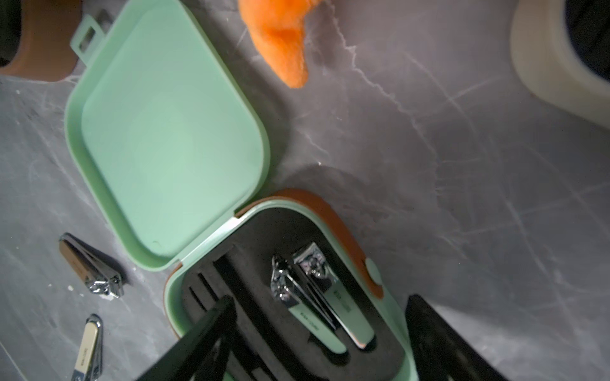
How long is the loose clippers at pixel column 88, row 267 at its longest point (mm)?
Around 59 millimetres

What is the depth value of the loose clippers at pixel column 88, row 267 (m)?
Around 0.143 metres

